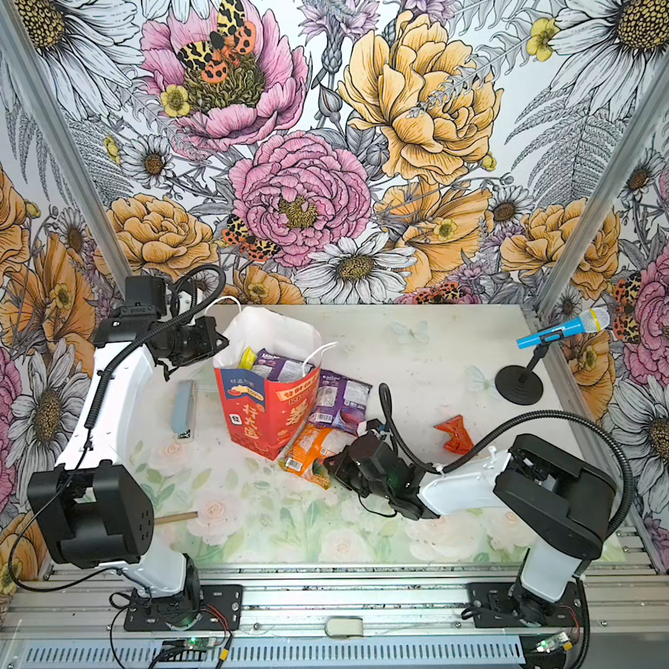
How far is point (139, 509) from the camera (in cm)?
46.6
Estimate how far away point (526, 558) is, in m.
0.66
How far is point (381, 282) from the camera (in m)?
1.21
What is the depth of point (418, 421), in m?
1.00
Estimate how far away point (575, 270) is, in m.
1.13
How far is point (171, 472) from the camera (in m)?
0.93
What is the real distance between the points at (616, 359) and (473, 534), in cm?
53.1
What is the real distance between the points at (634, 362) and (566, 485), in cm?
58.5
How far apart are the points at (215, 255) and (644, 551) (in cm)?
117.5
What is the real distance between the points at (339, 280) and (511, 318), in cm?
53.2
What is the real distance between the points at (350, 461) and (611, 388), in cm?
65.7
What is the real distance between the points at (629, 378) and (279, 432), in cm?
78.0
